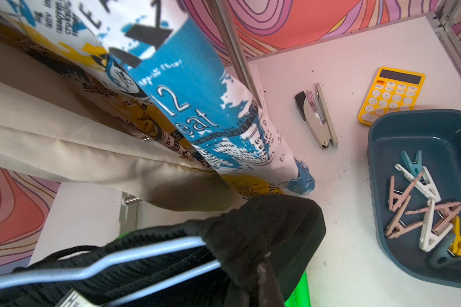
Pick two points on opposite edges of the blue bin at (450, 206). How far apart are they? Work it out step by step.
Actual span ≈ 24.9 cm
Edge pixels: (442, 109), (457, 287)
Span in pixels = sqrt((457 - 442)^2 + (287 - 109)^2) = 179 px
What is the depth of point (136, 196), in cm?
20.3
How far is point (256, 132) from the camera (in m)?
0.14
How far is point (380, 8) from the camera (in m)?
0.49
